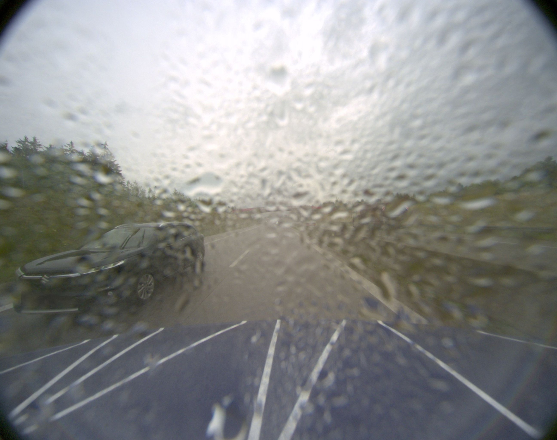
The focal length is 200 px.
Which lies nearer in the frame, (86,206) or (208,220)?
(86,206)

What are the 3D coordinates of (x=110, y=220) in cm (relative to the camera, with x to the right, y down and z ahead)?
(-1477, -15, 1714)

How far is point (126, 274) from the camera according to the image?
337 centimetres

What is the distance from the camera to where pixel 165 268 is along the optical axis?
4377 mm

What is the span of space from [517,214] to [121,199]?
144 feet

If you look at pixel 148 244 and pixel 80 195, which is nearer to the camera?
pixel 148 244

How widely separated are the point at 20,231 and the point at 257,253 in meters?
12.2

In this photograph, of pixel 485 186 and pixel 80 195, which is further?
pixel 485 186

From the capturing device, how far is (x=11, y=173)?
48.2 ft

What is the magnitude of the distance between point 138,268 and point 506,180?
35.3m

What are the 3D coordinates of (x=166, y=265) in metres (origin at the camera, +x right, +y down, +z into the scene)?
(-2.57, 0.99, 4.43)

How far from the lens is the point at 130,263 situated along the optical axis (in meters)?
3.57

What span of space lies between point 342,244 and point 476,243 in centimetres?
824

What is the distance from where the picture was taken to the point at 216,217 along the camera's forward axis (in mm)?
48776

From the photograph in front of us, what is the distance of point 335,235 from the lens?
11033 millimetres

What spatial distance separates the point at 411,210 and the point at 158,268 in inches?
735

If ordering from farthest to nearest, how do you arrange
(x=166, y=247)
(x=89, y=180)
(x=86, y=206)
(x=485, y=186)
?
(x=485, y=186)
(x=89, y=180)
(x=86, y=206)
(x=166, y=247)

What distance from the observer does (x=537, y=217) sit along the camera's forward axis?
52.1 feet

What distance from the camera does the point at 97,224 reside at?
1536cm

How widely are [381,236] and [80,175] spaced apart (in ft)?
98.5

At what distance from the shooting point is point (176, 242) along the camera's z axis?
17.7ft

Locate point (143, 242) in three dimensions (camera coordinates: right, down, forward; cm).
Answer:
(-369, 56, 531)

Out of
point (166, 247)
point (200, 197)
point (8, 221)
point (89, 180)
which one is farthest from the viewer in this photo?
point (200, 197)
